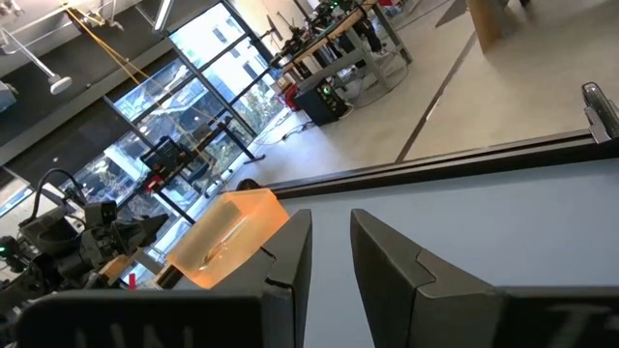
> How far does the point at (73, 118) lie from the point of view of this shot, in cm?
Roughly 415.4 cm
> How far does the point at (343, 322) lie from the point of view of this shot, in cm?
Roughly 30.1 cm
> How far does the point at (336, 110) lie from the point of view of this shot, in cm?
Roughly 387.9 cm
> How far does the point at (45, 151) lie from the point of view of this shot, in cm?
Roughly 403.5 cm
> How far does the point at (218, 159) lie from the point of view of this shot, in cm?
Roughly 483.6 cm
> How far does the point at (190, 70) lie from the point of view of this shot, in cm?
Roughly 468.2 cm
